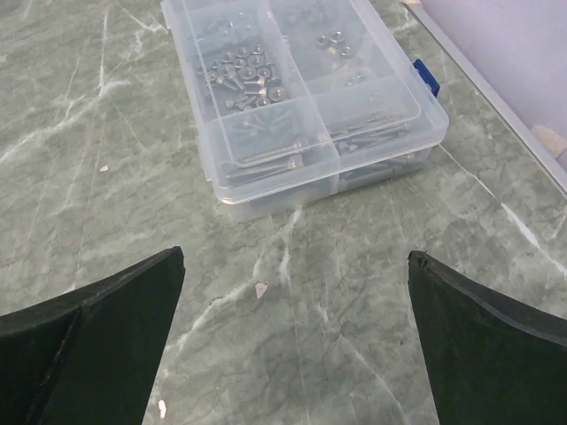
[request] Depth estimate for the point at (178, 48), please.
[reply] 25.9 cm
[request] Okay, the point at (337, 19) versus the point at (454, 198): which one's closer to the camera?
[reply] the point at (454, 198)
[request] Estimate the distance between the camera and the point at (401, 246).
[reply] 22.2 cm
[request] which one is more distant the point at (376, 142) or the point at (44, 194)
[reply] the point at (44, 194)
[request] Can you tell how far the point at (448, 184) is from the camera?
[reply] 23.9 cm
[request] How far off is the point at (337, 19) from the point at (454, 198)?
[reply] 15.2 cm
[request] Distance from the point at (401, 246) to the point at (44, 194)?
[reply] 22.5 cm
